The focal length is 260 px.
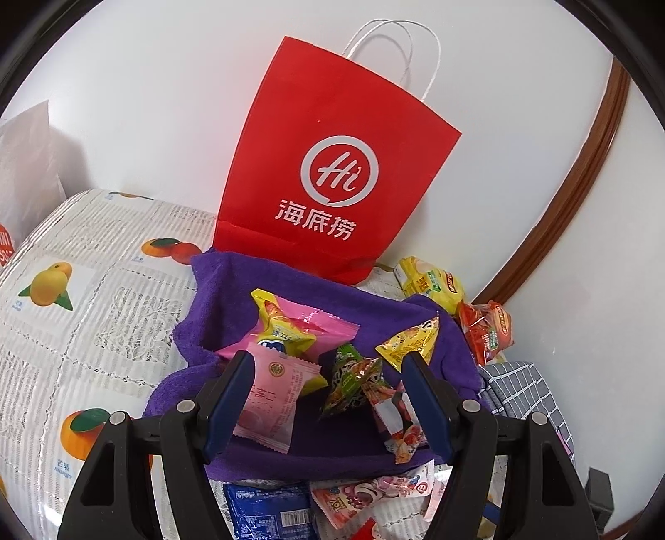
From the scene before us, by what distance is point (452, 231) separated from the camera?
0.48m

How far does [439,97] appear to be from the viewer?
0.28 meters

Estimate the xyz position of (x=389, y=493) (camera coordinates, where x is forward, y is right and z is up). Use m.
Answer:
(0.150, 0.049, -0.161)

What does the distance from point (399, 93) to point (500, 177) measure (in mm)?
344

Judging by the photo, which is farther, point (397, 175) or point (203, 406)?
point (397, 175)

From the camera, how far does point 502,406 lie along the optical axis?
0.28 meters

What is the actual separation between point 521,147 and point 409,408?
52.7cm

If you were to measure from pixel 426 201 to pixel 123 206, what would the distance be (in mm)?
507

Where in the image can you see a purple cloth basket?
(233,290)

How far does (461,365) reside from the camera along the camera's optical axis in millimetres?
302

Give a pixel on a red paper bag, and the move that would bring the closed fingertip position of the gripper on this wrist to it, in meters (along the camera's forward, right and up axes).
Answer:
(333, 187), offset (0.131, 0.006, 0.145)

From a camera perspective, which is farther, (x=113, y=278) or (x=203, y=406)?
(x=113, y=278)

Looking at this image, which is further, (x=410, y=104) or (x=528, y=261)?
(x=528, y=261)

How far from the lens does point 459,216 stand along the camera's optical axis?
0.45m

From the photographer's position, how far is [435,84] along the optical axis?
0.872 ft

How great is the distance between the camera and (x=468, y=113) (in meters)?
0.30

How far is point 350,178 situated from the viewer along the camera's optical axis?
25.6 cm

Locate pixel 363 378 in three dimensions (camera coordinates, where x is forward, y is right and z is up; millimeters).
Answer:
(192, 28, -71)

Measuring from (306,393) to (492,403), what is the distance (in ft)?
0.97
